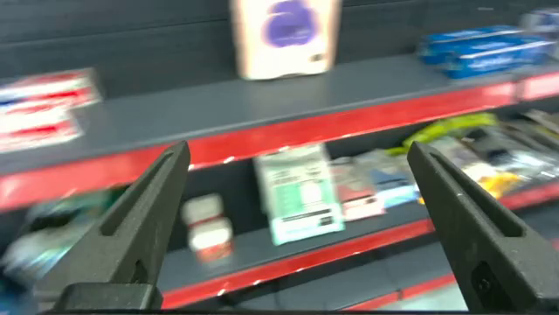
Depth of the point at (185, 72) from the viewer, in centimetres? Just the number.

58.1

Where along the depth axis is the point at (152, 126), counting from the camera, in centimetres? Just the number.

44.0

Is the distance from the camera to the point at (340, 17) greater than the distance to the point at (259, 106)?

yes

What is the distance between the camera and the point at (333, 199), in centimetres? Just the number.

78.0

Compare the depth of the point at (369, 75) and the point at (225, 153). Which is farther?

point at (369, 75)

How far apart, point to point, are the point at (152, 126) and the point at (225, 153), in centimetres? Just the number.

12.4

